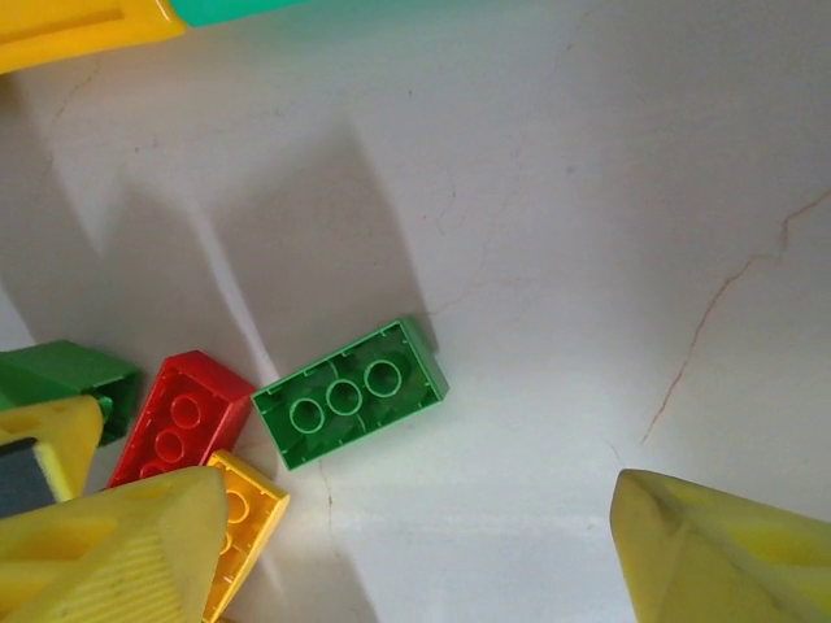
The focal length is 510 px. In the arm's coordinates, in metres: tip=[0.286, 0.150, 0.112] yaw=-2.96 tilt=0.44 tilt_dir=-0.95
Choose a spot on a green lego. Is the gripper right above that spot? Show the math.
Green lego: at (384, 377)
Going straight down, the gripper lands at: (471, 382)
Error right in the image ≈ -0.029 m
Error up in the image ≈ 0.003 m
Image right, in the arm's axes = (cos(yaw), sin(yaw)) = (cos(-2.96), sin(-2.96)) = (-0.984, -0.181)
Image up, in the arm's axes = (-sin(yaw), cos(yaw)) = (0.181, -0.984)
Move = error right · image right + error up · image up = -0.029 · (-0.984, -0.181) + 0.003 · (0.181, -0.984) = (0.029, 0.002) m
Goal = tip + move = (0.286, 0.150) + (0.029, 0.002) = (0.315, 0.152) m
Distance to move = √(0.029² + 0.002²) = 0.029 m
Lined up (within 0.02 m)? 0.029 ≥ 0.02, so no
